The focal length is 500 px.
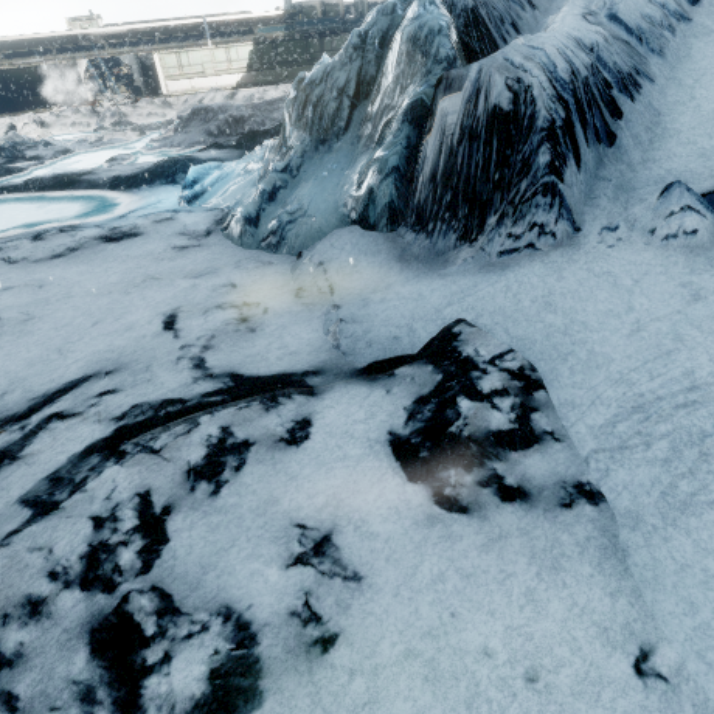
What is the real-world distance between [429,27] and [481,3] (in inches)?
109

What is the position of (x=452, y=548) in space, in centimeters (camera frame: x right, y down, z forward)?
(77, 157, 401)

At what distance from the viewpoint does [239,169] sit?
15.3m

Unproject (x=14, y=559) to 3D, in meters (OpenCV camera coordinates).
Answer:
(-2.85, 1.69, 3.97)

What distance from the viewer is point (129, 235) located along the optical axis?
1216cm

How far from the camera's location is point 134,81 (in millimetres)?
36583

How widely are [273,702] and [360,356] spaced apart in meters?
4.19

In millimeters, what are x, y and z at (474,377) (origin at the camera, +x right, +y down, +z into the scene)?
(1260, 239, 5427)

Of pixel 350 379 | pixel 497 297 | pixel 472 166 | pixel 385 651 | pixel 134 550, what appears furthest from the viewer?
pixel 472 166

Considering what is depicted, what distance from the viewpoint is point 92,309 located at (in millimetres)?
8917

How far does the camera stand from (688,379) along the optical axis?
15.6 feet

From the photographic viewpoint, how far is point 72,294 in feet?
31.7

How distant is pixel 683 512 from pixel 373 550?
2442 millimetres

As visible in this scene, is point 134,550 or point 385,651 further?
point 134,550

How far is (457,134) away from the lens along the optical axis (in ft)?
25.5

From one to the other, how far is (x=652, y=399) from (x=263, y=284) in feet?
21.7

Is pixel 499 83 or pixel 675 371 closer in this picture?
pixel 675 371

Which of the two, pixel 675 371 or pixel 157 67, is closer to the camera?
pixel 675 371

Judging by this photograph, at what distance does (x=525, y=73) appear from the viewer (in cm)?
704

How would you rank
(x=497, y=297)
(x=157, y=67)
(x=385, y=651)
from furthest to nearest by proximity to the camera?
(x=157, y=67) > (x=497, y=297) > (x=385, y=651)

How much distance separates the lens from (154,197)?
16.2 metres

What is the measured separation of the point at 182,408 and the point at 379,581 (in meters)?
2.98

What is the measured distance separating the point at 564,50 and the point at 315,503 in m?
7.06
